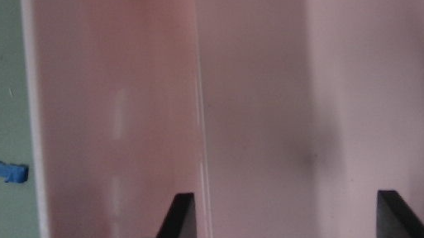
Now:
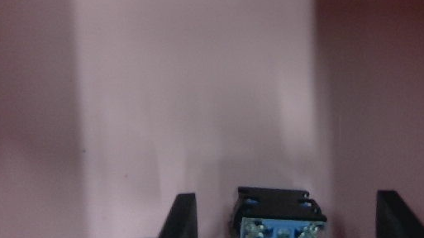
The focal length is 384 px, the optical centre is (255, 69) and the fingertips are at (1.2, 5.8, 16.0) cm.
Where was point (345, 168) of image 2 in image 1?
out of view
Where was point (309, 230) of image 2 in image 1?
out of view
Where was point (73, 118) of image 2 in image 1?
[307, 127]
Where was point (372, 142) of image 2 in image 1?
out of view
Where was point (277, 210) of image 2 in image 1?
out of view
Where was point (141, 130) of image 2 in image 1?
[366, 141]
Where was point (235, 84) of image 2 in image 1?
out of view
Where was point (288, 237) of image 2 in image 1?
out of view
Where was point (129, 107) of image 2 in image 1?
[355, 120]
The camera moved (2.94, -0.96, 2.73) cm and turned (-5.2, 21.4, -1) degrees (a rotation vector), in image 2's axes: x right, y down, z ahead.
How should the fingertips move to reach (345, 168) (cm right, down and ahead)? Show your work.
Match in image 1: out of view, so can't triangulate
Estimated depth ≈ 17.1 cm
Right of the camera = (x − centre x) × depth / focal length = (345 − 255) × 17.1 / 384 = 4.0 cm
Down from the camera = (y − centre y) × depth / focal length = (168 − 69) × 17.1 / 384 = 4.4 cm
Offset = (right, down, depth) − fingertips = (4.0, 4.4, 17.1) − (1.2, 5.8, 16.0) = (2.8, -1.4, 1.1) cm
Between the fingers? maybe
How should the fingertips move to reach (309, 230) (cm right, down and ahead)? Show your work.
Match in image 1: out of view, so can't triangulate
Estimated depth ≈ 14.6 cm
Right of the camera = (x − centre x) × depth / focal length = (309 − 255) × 14.6 / 384 = 2.1 cm
Down from the camera = (y − centre y) × depth / focal length = (230 − 69) × 14.6 / 384 = 6.1 cm
Offset = (right, down, depth) − fingertips = (2.1, 6.1, 14.6) − (1.2, 5.8, 16.0) = (0.9, 0.3, -1.4) cm
Between the fingers? yes
